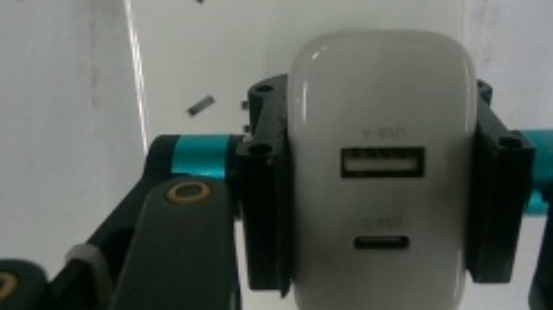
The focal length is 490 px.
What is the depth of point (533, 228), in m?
0.17
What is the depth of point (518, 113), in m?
0.16
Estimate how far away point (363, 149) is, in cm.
9.0
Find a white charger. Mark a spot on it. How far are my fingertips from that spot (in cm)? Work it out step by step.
Where the fingertips would meet: at (363, 169), depth ≈ 11.2 cm
White charger: at (383, 90), depth ≈ 8.8 cm
Ahead = object depth − fingertip depth = 8.8 − 11.2 = -2.4 cm
Right of the fingertips ≈ 0.2 cm
Down from the fingertips ≈ -1.6 cm
Straight-line distance = √(ahead² + right² + down²) = √((-2.4)² + 0.2² + (-1.6)²) = 2.9 cm
